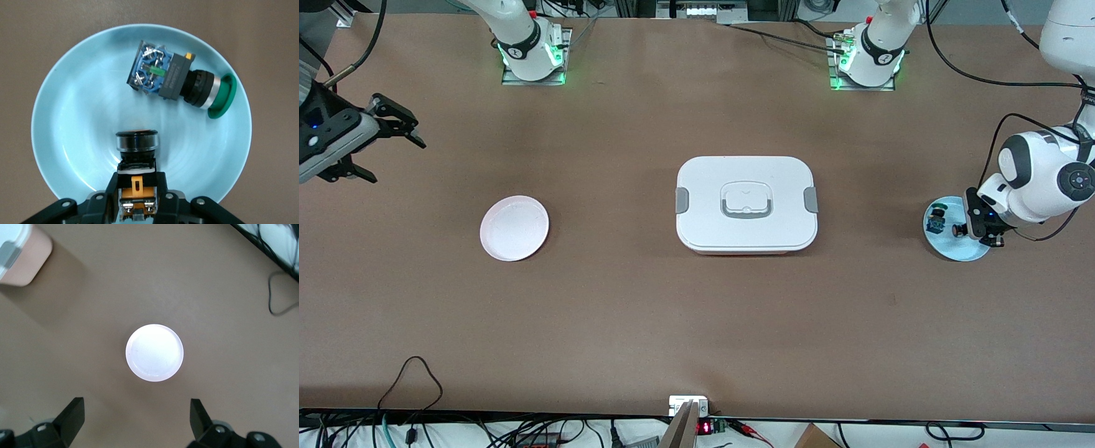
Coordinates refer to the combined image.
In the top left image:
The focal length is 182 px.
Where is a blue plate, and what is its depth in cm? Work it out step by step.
Pixel: (70, 116)
Edges: (32, 112), (250, 113)
Span in pixels = sqrt((250 - 32)**2 + (113 - 112)**2) = 218 px
Physical span ~ 17.7 cm
Distance from the camera = focal length * physical span / span in pixels = 182 * 17.7 / 218 = 14.8 cm
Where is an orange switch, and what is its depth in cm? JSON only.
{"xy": [136, 142], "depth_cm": 14.1}
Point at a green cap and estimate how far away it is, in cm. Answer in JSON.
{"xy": [223, 96], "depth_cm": 14.0}
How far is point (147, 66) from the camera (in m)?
0.133
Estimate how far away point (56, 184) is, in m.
0.161
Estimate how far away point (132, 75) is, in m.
0.134
